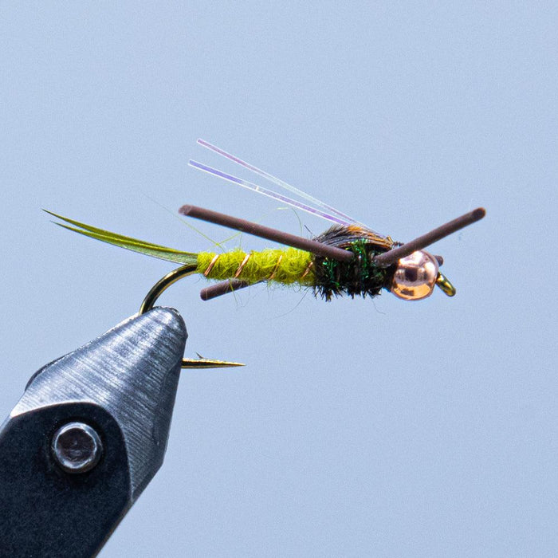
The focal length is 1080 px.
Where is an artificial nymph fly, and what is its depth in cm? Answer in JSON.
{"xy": [304, 257], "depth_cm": 5.9}
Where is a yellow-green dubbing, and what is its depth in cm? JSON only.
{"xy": [261, 266], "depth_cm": 5.9}
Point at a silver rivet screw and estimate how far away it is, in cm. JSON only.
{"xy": [76, 447], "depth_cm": 4.8}
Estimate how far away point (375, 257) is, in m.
0.06
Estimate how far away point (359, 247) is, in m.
0.06
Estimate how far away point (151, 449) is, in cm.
5.0
